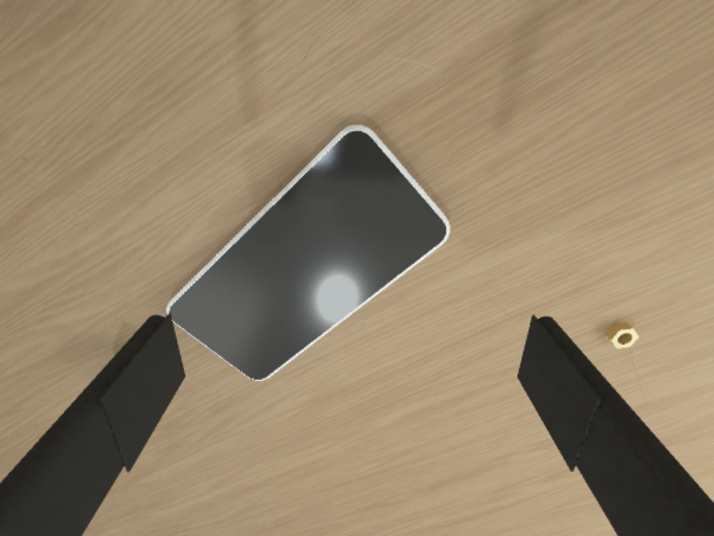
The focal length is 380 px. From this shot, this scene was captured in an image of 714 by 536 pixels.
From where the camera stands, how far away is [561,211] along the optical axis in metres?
0.188

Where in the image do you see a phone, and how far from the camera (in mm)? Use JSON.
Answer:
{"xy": [311, 256], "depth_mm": 192}

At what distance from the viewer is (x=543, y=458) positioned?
0.270 metres

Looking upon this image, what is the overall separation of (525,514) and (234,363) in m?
0.260

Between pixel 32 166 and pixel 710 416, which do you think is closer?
pixel 32 166

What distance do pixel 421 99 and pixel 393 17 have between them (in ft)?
0.110

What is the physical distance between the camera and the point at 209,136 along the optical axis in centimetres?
17.5

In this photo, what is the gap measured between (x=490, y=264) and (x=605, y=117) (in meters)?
0.084

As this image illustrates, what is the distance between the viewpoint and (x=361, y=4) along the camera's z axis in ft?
0.496

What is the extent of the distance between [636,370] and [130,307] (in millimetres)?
308

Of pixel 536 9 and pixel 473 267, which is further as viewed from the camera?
pixel 473 267

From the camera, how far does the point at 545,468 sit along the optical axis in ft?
0.901

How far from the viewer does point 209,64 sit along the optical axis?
6.37 inches

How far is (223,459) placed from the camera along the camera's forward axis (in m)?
0.277

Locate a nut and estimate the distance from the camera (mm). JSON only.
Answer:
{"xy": [622, 339], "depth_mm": 218}

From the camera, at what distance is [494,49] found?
0.157 meters

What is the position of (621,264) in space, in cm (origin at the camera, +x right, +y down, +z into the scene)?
(14.1, -0.2, 20.0)

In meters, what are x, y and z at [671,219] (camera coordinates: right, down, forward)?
(0.158, -0.024, 0.189)

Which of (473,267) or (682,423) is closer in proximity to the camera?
(473,267)
